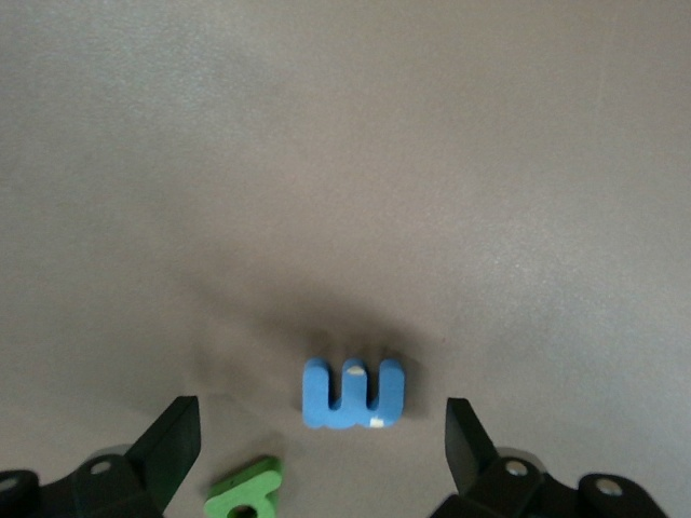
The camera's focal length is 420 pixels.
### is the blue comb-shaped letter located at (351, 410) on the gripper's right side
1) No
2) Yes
2) Yes

